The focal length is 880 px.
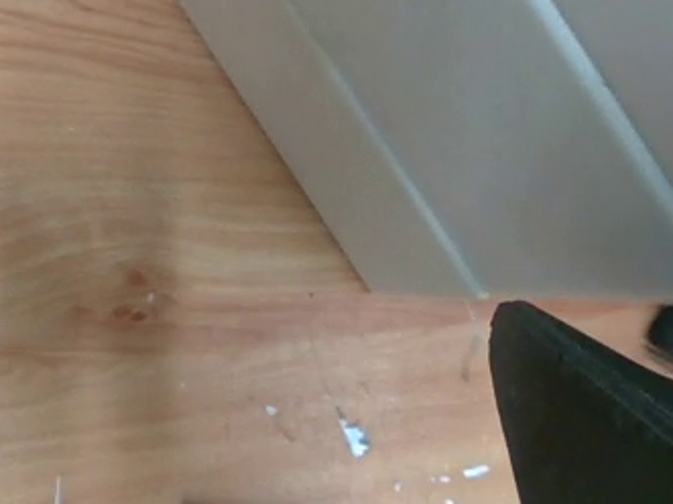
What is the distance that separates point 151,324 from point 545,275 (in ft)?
0.42

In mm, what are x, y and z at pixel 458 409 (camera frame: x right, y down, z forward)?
(38, 50, 291)

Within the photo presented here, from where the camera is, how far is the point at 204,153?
0.27 metres

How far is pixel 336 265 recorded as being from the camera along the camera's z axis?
0.927 feet

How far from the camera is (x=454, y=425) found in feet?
0.95

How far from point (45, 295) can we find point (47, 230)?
19 mm

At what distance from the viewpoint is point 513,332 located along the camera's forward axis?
0.14m

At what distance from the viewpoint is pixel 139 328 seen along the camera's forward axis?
0.26 m

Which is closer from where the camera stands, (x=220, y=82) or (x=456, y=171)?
(x=456, y=171)

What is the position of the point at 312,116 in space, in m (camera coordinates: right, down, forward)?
(-0.007, -0.036, 0.235)

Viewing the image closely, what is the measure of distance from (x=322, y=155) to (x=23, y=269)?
9.5 cm

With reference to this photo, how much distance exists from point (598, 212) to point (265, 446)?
15.0cm

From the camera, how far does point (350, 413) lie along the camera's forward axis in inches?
11.06

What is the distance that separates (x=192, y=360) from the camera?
0.877 feet

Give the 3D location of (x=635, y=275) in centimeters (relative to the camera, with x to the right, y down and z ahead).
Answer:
(5.1, 0.4, 16.0)

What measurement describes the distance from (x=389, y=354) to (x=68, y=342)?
0.330 ft

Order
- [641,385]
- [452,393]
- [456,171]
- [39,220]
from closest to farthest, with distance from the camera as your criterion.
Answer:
[641,385] < [456,171] < [39,220] < [452,393]

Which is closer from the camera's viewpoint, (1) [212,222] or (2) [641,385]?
(2) [641,385]

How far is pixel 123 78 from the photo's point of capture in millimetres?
265

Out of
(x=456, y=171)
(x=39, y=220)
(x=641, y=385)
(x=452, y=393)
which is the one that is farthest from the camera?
(x=452, y=393)

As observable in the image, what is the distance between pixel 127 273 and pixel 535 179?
0.464ft

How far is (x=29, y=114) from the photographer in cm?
25.6
